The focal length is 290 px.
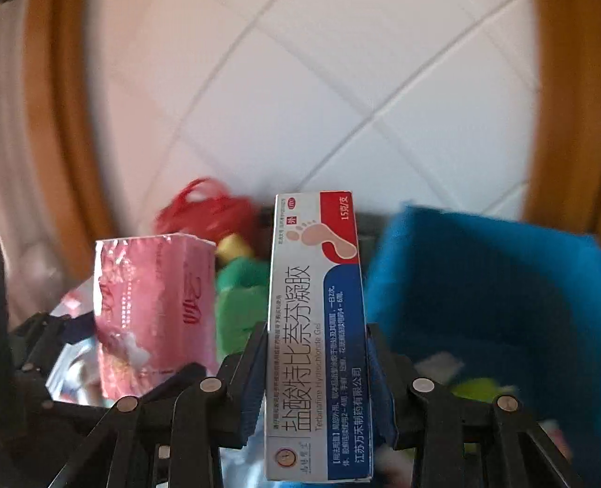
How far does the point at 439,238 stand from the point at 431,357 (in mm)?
246

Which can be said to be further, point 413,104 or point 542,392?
point 413,104

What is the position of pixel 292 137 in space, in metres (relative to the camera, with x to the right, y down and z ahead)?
(-0.024, -0.289, 0.743)

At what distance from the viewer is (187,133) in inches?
31.72

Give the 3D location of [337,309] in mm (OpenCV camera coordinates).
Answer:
(16, 28, 119)

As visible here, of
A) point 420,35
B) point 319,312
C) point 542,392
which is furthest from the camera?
point 420,35

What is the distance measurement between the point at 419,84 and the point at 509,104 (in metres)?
0.250

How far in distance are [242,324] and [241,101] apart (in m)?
0.590

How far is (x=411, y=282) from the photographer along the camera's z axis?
21.66 inches

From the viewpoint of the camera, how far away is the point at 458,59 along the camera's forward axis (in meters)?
0.524

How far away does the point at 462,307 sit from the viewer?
520 mm

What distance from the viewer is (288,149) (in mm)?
764

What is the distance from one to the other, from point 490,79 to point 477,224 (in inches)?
16.54

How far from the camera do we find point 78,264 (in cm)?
105.2

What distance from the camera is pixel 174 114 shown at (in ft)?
2.568

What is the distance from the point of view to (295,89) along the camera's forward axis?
0.676 metres

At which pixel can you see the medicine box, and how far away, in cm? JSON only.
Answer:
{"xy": [316, 333], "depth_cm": 11.5}

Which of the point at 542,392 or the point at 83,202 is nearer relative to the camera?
the point at 542,392
